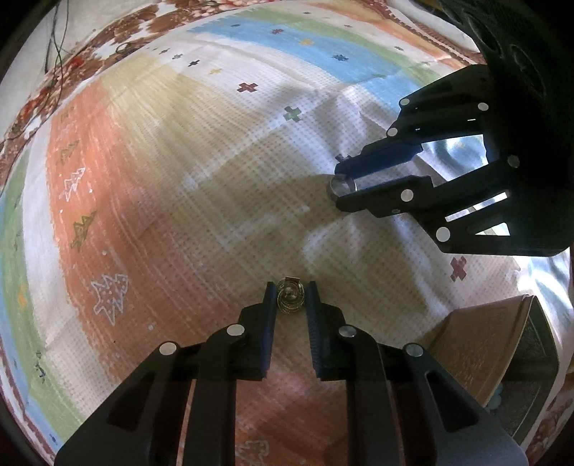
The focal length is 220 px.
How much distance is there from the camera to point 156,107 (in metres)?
0.16

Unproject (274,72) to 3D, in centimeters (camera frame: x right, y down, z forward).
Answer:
(-1.6, -16.6, 17.8)

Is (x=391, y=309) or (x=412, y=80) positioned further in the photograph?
(x=412, y=80)

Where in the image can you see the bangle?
[342, 185]

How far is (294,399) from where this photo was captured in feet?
0.32

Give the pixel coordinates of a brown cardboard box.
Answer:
[477,344]

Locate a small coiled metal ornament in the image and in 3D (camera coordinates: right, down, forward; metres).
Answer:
(290,299), at (0.000, 0.034, 0.117)

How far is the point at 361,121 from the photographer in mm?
159

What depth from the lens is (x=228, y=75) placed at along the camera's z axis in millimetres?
175

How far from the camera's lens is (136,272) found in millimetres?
115

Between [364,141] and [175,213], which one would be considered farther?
[364,141]

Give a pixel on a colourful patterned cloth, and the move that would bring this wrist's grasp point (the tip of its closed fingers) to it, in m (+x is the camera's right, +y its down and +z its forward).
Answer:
[179, 179], offset (-0.077, -0.075, 0.005)

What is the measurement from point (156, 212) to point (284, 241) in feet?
0.29

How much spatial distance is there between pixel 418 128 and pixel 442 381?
12.4cm

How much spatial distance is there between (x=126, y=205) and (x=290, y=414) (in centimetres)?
17.6

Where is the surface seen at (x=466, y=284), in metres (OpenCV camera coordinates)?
(0.129, 0.035, 0.121)

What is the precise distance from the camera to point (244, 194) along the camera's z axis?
0.13 meters

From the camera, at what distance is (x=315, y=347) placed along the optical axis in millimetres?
75

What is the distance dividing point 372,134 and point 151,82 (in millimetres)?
259

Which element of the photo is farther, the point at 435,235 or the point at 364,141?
the point at 364,141

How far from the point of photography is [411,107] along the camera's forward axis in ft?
0.35
